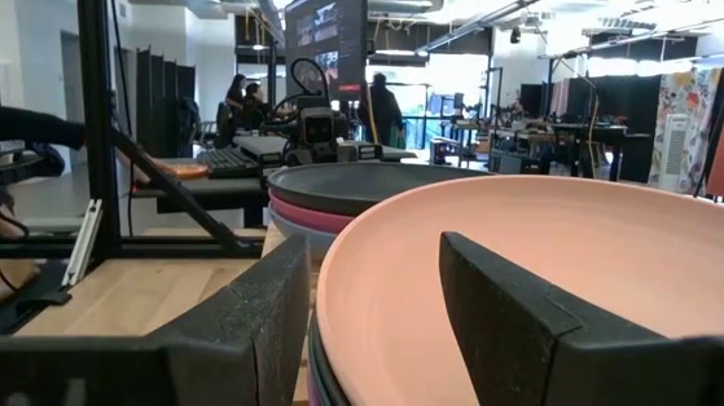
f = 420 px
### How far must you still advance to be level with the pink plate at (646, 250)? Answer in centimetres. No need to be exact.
8 centimetres

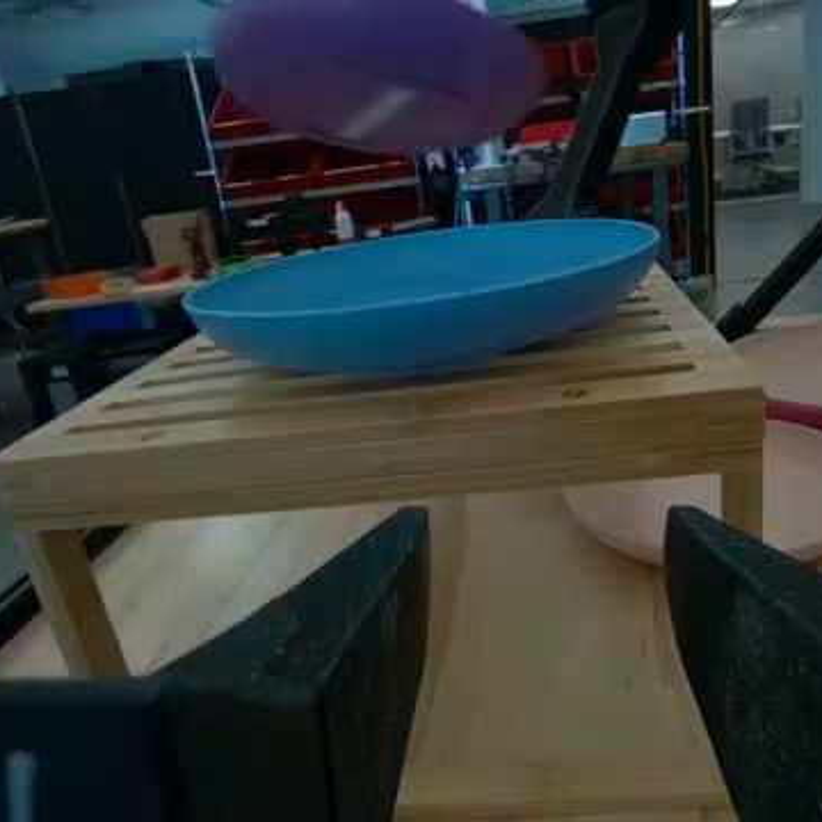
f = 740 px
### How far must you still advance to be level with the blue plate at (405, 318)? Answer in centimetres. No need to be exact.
12 centimetres

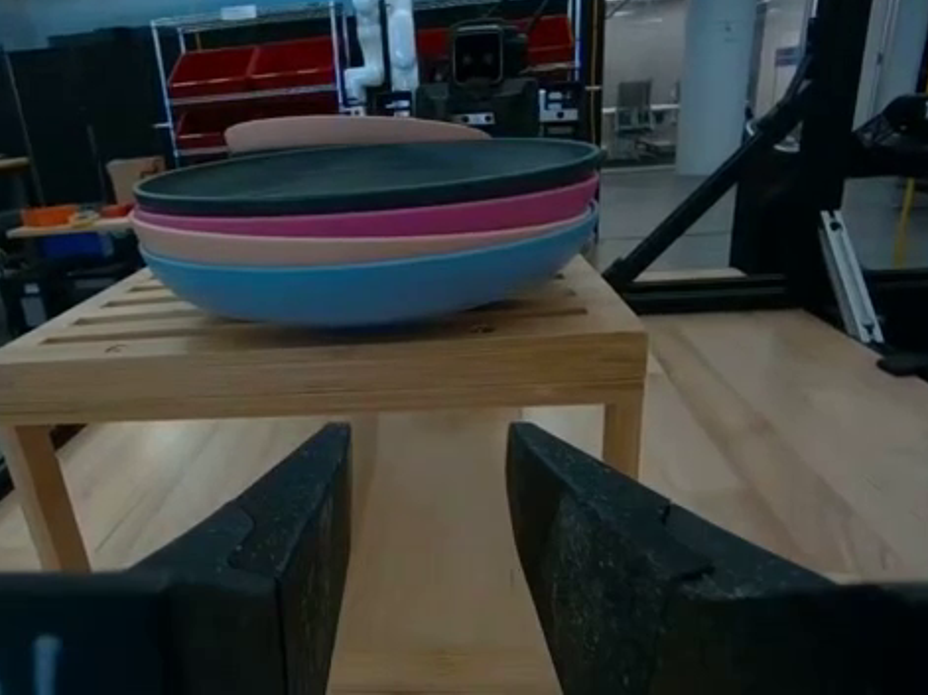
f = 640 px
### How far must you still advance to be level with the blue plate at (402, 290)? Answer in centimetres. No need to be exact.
10 centimetres

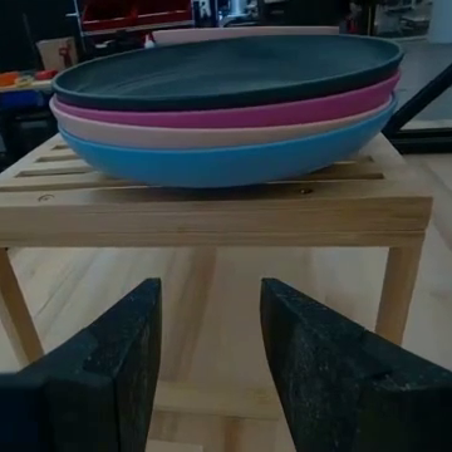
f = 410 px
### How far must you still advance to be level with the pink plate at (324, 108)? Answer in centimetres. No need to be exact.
7 centimetres

